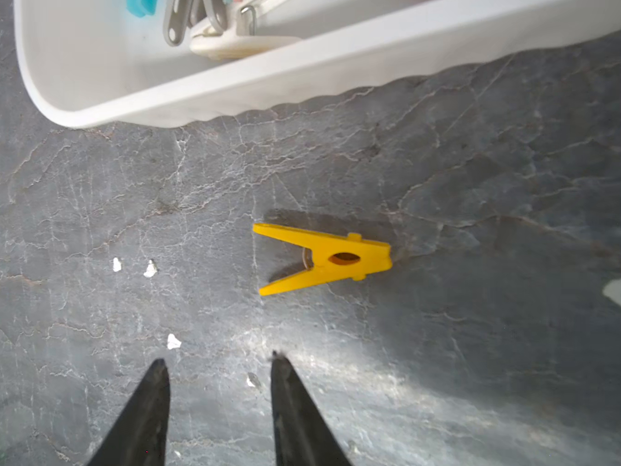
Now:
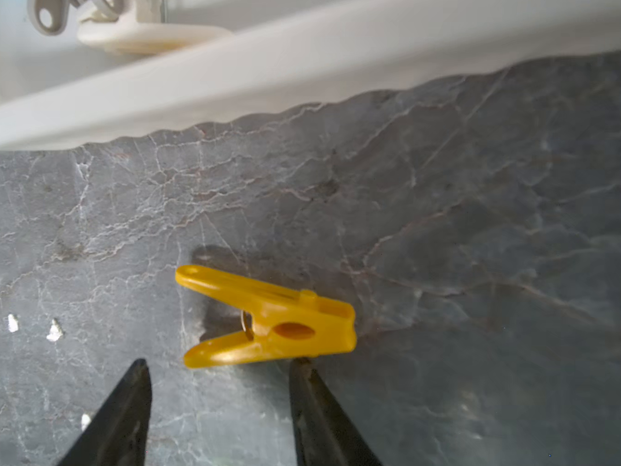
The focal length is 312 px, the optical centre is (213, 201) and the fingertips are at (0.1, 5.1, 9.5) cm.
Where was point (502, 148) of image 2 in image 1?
[505, 117]
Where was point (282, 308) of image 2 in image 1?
[335, 243]
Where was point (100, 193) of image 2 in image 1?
[194, 162]
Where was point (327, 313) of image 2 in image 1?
[369, 244]
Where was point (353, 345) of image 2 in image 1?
[390, 266]
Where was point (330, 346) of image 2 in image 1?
[372, 268]
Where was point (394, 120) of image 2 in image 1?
[423, 99]
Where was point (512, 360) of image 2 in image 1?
[512, 274]
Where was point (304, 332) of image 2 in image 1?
[352, 258]
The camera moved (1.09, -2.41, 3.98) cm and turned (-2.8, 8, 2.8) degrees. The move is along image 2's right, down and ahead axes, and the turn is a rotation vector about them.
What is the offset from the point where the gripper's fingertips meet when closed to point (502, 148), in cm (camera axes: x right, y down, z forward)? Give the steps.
Same point in image 1: (505, 117)
Lens distortion: small
Without the rotation = (505, 117) rotated by (2.8, -8, -2.8) degrees = (432, 99)
Disparity in x = 432 - 502 = -70 px
Pixels from centre = 432 - 213 = 219 px
Depth = (focal length * move right - pixels from centre * move ahead) / disparity = (312 * 1.09 - 219 * 3.98) / (-70) = (340.08 - 871.62) / (-70) = -531.54 / (-70) = 7.6 cm
Right of the camera = (x - centre x) * depth / focal length = (502 - 213) * 7.6 / 312 = 7.0 cm
Down from the camera = (y - centre y) * depth / focal length = (148 - 201) * 7.6 / 312 = -1.3 cm
Offset = (right, down, depth) - fingertips = (7.0, -1.3, 7.6) - (0.1, 5.1, 9.5) = (6.9, -6.4, -1.9) cm
Between the fingers? no
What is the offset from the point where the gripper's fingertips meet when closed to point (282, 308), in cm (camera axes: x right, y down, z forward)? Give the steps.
Same point in image 1: (335, 243)
Lens distortion: small
Without the rotation = (335, 243) rotated by (2.8, -8, -2.8) degrees = (288, 221)
Disparity in y = 221 - 308 = -87 px
Pixels from centre = 221 - 201 = 20 px
Depth = (focal length * move down - pixels from centre * move ahead) / disparity = (312 * (-2.41) - 20 * 3.98) / (-87) = (-751.92 - 79.6) / (-87) = -831.52 / (-87) = 9.6 cm
Right of the camera: about 2.1 cm
Down from the camera: about 3.1 cm
Offset = (right, down, depth) - fingertips = (2.1, 3.1, 9.6) - (0.1, 5.1, 9.5) = (2.0, -2.0, 0.1) cm
Between the fingers? maybe
